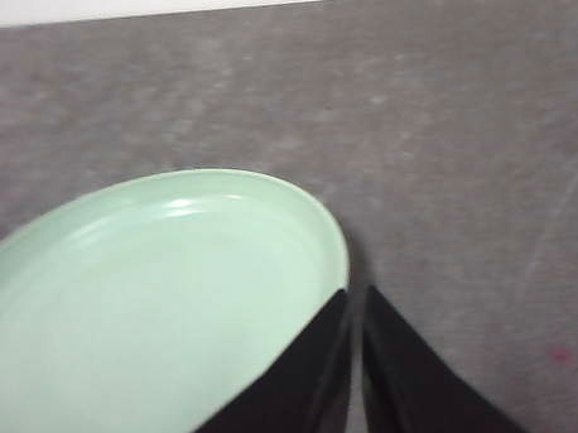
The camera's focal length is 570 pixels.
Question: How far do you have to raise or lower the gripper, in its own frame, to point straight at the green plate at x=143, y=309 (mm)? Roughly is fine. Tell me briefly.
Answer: 98 mm down in the wrist view.

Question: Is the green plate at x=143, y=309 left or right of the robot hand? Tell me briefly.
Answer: Looks like left.

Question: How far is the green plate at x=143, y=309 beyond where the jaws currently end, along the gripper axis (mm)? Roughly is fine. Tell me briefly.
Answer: 139 mm or so.

